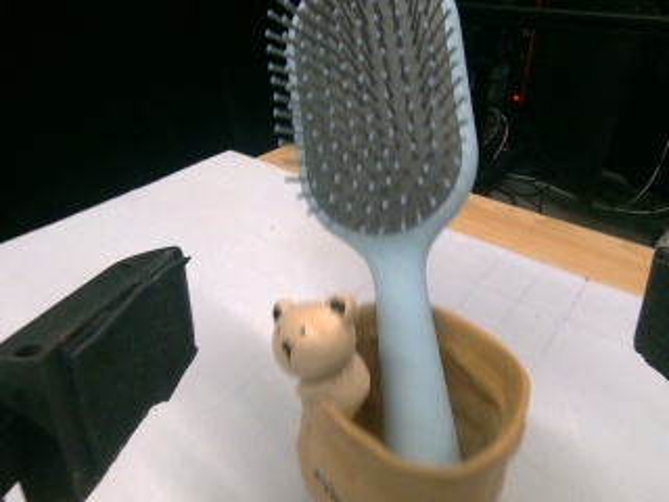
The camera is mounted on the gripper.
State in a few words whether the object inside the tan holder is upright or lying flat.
Upright, leaning slightly
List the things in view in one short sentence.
A light blue hairbrush stands in a tan holder with a bear figure on a white-covered table, with black gripper fingers at the sides and cables in the background.
which is nearer, pixel (270, 364) or pixel (178, 176)
pixel (270, 364)
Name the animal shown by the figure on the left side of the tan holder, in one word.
Bear
How far is the pale blue hairbrush at pixel (394, 178) from where the picture was taken in centimetres? Round it. Just the number.
17
Report the depth value at pixel (132, 411). Report lengths in centimetres. Round it. Just the number.
7
what is distance of the small tan cup at pixel (402, 480) to the camera
Report lengths in centimetres. Round it. Just the number.
13
